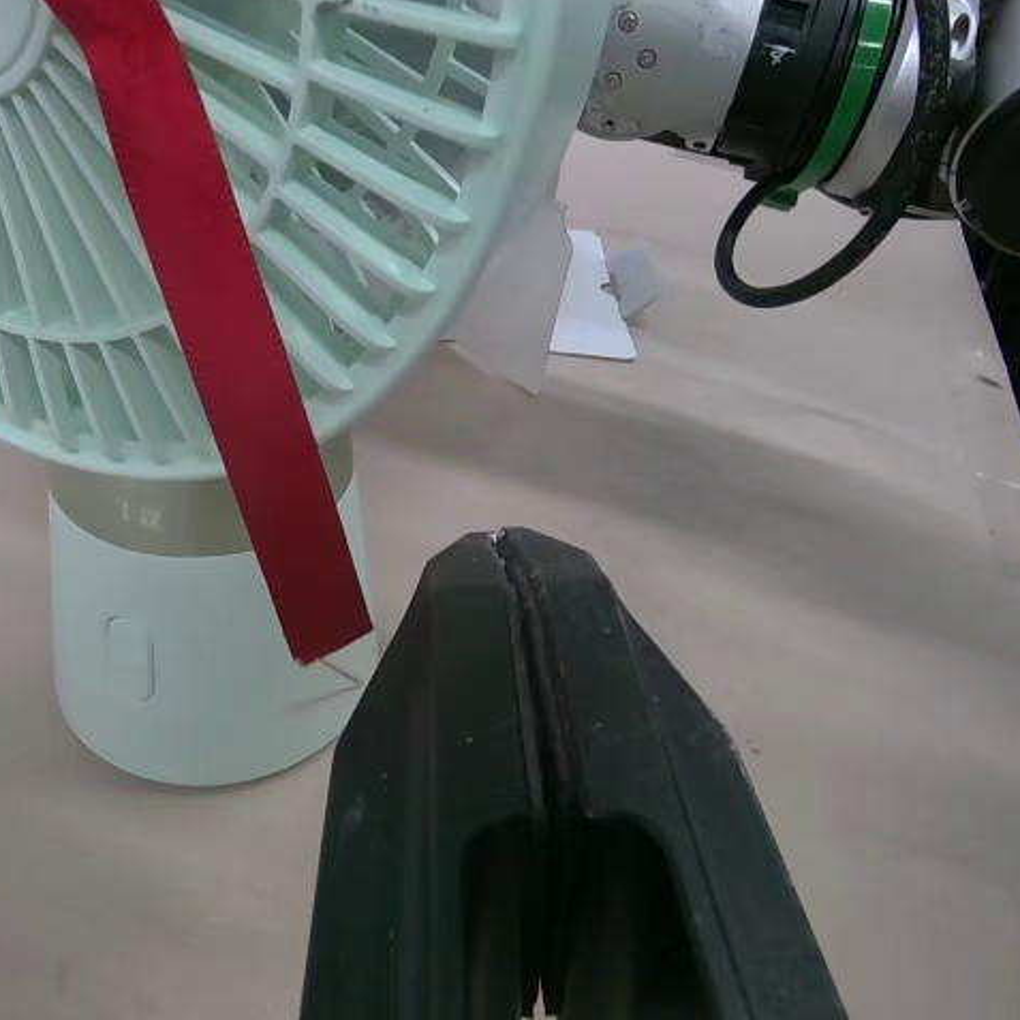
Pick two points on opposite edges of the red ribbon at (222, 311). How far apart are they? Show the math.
True size ~ 1.1 cm
Endpoints: (173, 330), (265, 295)
Apparent size = sqrt((265 - 173)**2 + (330 - 295)**2) = 98 px
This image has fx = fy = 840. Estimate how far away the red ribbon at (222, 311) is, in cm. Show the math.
Depth = focal length * true size / apparent size = 840 * 1.1 / 98 = 9.4 cm
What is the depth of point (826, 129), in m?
0.249
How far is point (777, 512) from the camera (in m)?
0.306
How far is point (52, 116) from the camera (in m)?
0.108
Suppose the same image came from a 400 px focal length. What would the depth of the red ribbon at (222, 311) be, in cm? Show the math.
Depth = focal length * true size / apparent size = 400 * 1.1 / 98 = 4.5 cm
